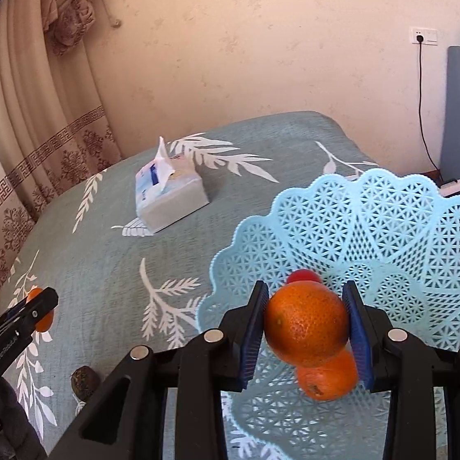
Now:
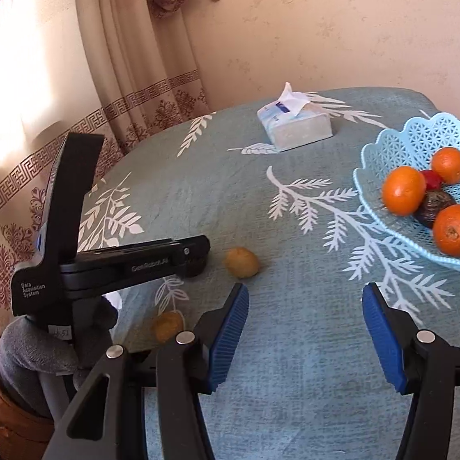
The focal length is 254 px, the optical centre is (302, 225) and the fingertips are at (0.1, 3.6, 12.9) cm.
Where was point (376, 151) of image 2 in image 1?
[233, 256]
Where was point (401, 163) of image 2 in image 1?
[270, 259]
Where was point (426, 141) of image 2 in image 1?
[304, 218]
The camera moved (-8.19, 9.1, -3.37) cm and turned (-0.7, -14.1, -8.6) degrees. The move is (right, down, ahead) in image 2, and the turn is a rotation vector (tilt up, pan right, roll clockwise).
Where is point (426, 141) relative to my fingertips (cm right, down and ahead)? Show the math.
Same point in image 1: (304, 218)
Lens distortion: too large to triangulate
Estimated depth ≈ 25.0 cm
Right of the camera ≈ 13.9 cm
Down from the camera ≈ -9.5 cm
From the fingertips = (right, down, depth) - fingertips = (13.9, -9.5, 25.0) - (0.1, 3.6, 12.9) = (13.8, -13.1, 12.1) cm
Is that point where the fingertips would close? no
